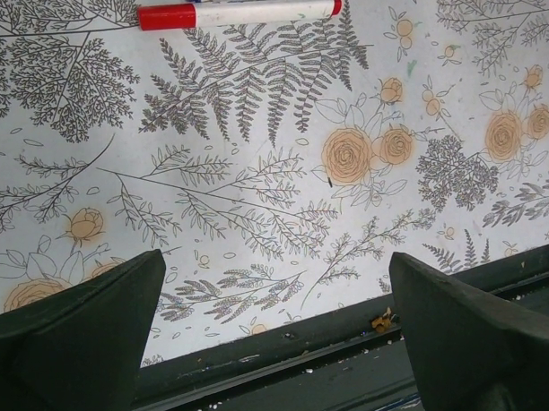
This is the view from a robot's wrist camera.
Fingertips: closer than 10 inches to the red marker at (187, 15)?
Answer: yes
